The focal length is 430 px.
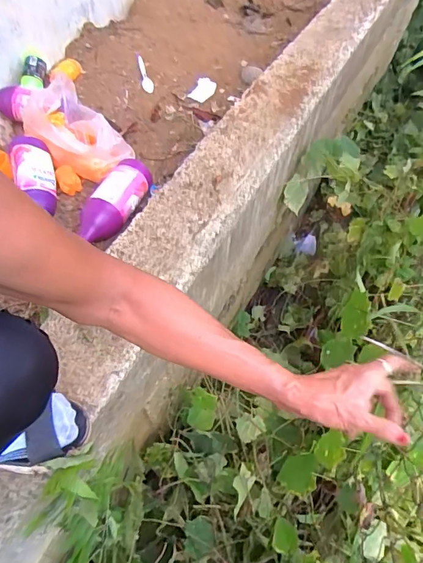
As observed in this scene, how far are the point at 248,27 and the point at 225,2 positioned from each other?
0.166 metres

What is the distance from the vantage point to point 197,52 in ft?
4.154

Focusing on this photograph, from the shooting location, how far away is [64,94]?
101.5cm

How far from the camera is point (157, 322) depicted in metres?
0.385

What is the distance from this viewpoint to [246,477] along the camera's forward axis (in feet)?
2.688

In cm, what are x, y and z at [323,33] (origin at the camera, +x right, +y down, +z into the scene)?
(30.6, -68.1, 118.1)

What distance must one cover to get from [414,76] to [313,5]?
0.782 m

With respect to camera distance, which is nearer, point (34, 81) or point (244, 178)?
point (244, 178)

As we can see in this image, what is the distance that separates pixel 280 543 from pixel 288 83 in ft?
3.234

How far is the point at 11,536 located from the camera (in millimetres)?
540

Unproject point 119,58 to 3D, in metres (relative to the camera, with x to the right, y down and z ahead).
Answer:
(-0.271, -0.658, 1.266)

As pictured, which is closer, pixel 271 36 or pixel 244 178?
pixel 244 178

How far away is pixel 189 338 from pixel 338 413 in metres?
0.154

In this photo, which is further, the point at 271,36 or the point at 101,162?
the point at 271,36

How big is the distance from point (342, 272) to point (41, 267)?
1204 millimetres

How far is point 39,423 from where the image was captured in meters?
0.567

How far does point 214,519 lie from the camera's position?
92.5 centimetres

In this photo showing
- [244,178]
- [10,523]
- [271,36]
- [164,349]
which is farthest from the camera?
[271,36]

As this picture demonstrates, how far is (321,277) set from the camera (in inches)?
55.39

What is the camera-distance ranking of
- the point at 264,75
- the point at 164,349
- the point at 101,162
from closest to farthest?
the point at 164,349 < the point at 101,162 < the point at 264,75

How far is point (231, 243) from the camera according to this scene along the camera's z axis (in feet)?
2.841

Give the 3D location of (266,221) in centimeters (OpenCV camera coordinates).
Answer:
(13.7, -15.0, 107.9)

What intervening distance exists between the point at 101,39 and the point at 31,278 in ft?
4.198
